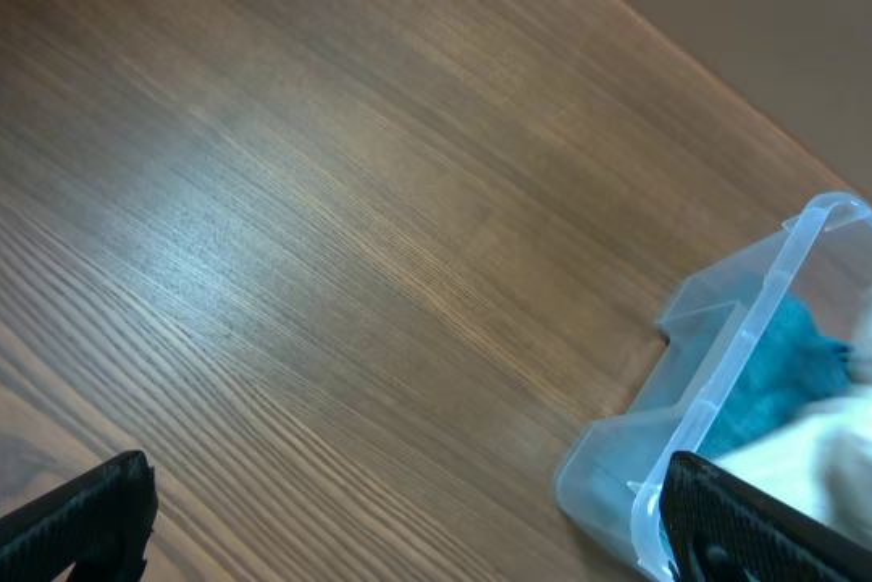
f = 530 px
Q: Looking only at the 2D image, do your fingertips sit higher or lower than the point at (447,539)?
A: higher
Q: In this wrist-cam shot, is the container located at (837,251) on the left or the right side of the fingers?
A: right
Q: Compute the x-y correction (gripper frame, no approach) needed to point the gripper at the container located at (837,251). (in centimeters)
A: 29.1 cm to the right, 5.9 cm down
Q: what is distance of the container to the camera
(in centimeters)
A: approx. 35.5 cm
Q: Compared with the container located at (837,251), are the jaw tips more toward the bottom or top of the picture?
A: bottom
